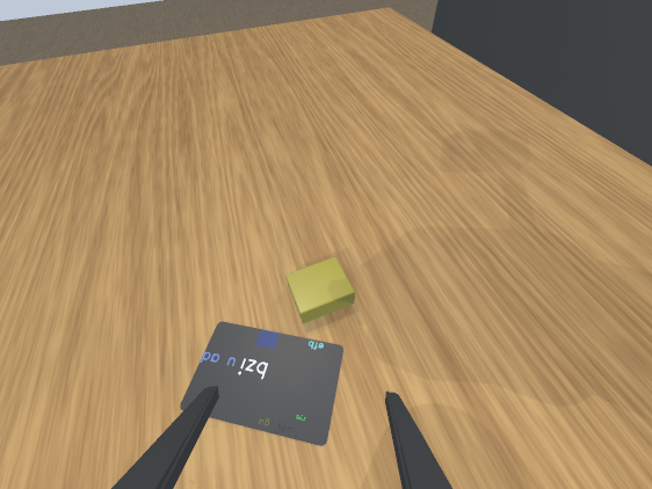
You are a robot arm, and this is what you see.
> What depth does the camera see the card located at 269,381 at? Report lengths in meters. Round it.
The card located at 269,381 sits about 0.17m away.
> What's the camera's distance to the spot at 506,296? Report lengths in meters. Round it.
About 0.20m from the camera.
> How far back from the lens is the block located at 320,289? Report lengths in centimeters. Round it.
Somewhere near 19cm.
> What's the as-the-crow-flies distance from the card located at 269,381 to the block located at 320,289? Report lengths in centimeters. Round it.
About 6cm.
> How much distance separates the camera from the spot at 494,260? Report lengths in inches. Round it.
It's roughly 9in from the lens.
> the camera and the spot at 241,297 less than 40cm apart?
yes
